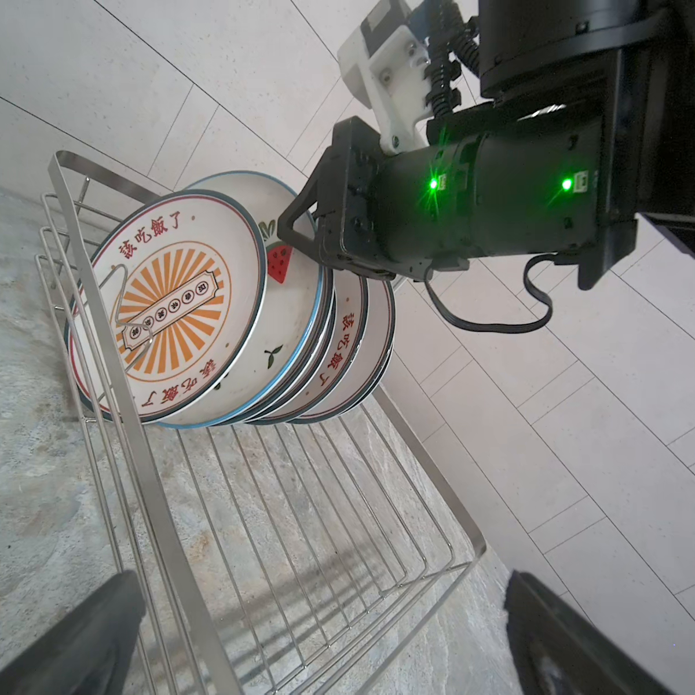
[INFO] gripper tip distance to the dish rack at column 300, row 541: 0.295m
[INFO] distance, fingertips to the watermelon slice: 0.257m
